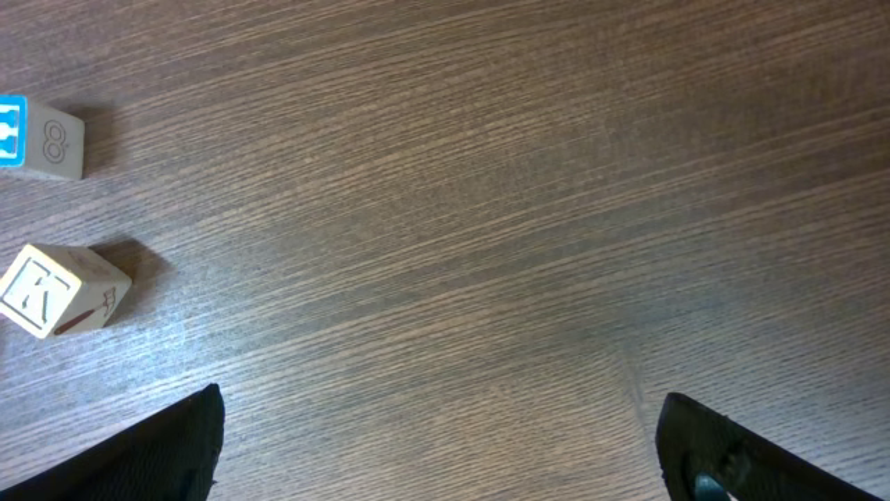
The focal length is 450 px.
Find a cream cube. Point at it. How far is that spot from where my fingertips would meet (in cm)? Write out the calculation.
Where the fingertips would meet: at (439, 414), depth ≈ 9.5 cm
Cream cube: at (63, 285), depth ≈ 18.5 cm
Forward = object depth - fingertip depth = 18.5 - 9.5 = 9.0 cm
Right of the fingertips ≈ -15.6 cm
Down from the fingertips ≈ -1.9 cm
Total distance = √(forward² + right² + down²) = √(9.0² + (-15.6)² + (-1.9)²) = 18.1 cm
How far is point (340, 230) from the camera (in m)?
0.215
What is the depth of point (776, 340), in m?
0.208
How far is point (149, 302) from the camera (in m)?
0.214
